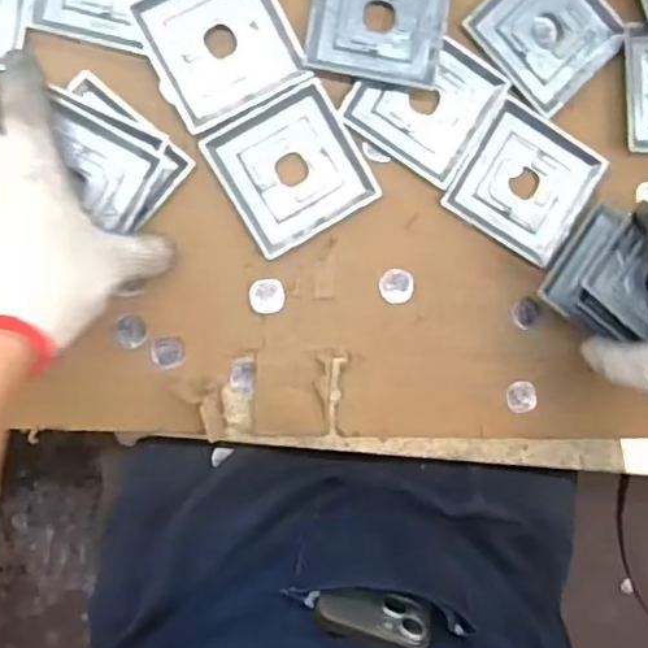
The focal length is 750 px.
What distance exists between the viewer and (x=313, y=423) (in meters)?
0.52

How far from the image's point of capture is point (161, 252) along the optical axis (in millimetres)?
476

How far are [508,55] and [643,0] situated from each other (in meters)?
0.10

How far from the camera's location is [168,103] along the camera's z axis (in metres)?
0.49

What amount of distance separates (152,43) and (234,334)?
196 mm

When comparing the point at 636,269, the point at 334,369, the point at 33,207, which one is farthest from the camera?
the point at 334,369

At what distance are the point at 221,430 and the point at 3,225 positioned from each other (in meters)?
0.19

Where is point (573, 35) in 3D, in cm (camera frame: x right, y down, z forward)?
(17.8, -20.6, 51.6)

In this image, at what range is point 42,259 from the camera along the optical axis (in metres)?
0.40

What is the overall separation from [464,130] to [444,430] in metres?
0.21

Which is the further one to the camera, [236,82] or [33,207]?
[236,82]

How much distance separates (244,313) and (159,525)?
0.16 m

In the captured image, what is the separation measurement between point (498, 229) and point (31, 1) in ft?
1.12

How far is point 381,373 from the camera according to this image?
52.7 cm

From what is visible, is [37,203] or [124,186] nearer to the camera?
[37,203]

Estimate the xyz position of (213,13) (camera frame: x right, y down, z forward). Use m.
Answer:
(-0.072, -0.203, 0.486)

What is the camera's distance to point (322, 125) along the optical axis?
1.647 feet

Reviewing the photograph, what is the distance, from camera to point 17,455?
1.19 m

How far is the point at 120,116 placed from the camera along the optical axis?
0.49 m

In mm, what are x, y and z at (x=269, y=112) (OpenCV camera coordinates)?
(-37, -142, 500)

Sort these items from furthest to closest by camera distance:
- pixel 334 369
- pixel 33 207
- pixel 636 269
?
1. pixel 334 369
2. pixel 636 269
3. pixel 33 207

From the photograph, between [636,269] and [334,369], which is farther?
[334,369]

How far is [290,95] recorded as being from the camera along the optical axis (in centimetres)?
49.9
